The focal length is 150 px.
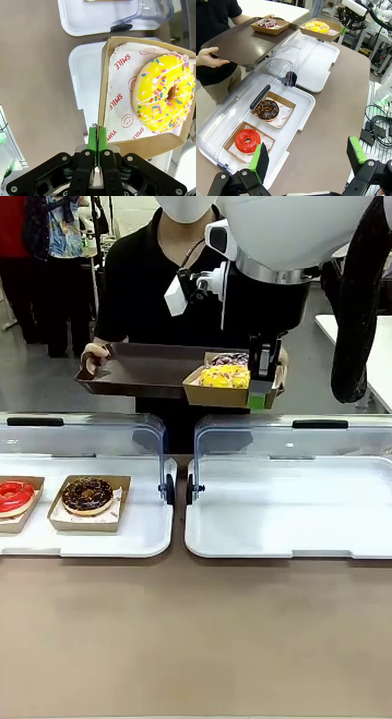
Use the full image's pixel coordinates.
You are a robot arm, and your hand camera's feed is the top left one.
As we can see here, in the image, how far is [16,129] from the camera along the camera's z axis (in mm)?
436

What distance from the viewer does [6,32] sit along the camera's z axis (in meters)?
0.340

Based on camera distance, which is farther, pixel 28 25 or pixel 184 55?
pixel 28 25

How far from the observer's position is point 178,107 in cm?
15.9

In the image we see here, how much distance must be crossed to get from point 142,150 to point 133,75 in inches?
3.95

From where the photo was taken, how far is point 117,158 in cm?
10.9

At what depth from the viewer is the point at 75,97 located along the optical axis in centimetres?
44.6

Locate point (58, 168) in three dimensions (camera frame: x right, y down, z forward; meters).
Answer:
(-0.027, 0.049, 0.092)

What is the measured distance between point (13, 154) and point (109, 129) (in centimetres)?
68.0

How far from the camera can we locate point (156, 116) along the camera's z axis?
0.501 feet

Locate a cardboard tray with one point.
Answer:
(102,81)

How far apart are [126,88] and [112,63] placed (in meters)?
0.031

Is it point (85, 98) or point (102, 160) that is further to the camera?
point (85, 98)

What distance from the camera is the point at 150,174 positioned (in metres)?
0.086

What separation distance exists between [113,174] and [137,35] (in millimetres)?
421

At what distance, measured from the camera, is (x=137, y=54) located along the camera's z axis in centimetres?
14.5

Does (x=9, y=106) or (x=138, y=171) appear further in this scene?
(x=9, y=106)

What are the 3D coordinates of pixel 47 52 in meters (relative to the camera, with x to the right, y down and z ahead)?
(-0.141, -0.129, 0.387)
